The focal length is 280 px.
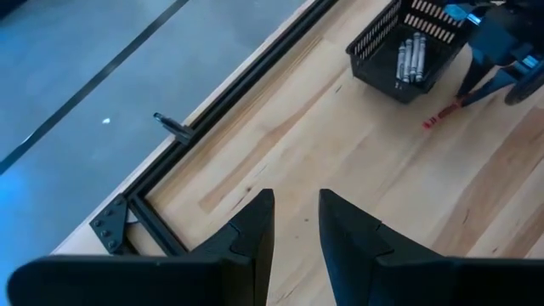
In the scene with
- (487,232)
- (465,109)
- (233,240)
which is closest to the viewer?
(233,240)

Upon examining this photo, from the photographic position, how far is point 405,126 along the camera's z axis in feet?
1.236

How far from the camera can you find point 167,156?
41.0cm

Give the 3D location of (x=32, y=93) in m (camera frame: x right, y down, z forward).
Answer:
(-1.508, -0.385, 1.704)

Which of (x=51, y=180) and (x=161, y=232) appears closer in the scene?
(x=161, y=232)

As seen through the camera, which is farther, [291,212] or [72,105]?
[72,105]

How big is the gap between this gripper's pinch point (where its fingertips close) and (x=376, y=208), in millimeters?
275

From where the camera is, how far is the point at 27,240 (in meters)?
1.393

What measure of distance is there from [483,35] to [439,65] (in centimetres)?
9.2

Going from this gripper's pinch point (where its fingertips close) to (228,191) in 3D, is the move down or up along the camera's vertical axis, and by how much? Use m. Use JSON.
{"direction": "down", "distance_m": 0.032}

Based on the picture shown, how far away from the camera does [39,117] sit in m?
1.632

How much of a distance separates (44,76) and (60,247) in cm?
187.0

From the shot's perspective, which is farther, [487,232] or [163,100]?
[163,100]

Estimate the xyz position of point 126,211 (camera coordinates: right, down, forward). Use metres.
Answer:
(-0.206, 0.078, 0.383)

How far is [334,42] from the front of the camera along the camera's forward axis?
1.430ft

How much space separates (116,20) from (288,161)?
194.2cm

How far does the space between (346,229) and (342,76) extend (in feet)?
1.246

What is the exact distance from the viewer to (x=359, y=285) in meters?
0.068

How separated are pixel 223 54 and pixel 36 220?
4.327 feet

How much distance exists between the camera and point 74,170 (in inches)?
57.91

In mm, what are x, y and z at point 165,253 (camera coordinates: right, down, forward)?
(-141, 128, 357)

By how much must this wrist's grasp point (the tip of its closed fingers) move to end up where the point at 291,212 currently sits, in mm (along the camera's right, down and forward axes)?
(13, 57, 258)

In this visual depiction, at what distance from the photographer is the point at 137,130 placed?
4.845 feet

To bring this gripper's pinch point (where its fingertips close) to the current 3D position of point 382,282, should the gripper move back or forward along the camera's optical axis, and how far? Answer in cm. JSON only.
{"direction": "back", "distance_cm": 5.3}

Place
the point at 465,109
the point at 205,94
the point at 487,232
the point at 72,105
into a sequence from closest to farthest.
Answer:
the point at 487,232 < the point at 465,109 < the point at 205,94 < the point at 72,105

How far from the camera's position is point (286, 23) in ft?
1.489

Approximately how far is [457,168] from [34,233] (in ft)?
6.046
